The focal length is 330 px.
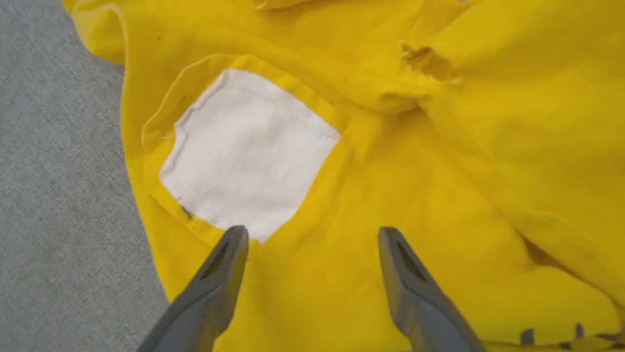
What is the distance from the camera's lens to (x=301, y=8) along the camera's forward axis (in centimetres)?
13.8

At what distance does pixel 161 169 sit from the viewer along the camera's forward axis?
12.5 centimetres

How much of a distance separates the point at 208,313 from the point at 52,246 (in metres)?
0.105

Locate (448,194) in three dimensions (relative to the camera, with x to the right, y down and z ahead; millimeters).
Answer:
(48, 7, 116)

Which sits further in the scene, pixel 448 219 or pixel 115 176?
pixel 115 176

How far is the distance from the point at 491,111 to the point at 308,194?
0.216ft

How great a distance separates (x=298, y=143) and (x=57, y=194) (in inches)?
4.11

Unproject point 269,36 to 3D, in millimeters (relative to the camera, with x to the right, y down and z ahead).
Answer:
(-18, -56, 136)

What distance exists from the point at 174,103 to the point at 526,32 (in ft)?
0.403

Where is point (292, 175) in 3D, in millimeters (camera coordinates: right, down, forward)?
(-8, 0, 123)

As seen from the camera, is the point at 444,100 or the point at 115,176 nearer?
the point at 444,100

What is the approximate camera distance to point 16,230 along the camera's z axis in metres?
0.136

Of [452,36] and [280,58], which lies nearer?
[452,36]

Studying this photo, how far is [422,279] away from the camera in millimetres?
81

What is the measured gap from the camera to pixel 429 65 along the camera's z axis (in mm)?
115

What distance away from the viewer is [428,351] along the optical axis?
6.6cm

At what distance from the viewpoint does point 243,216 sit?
0.120m

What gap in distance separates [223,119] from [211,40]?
0.106ft

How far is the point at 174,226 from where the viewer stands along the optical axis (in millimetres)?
121

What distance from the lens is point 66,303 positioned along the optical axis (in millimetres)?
132

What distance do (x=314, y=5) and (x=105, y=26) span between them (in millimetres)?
82
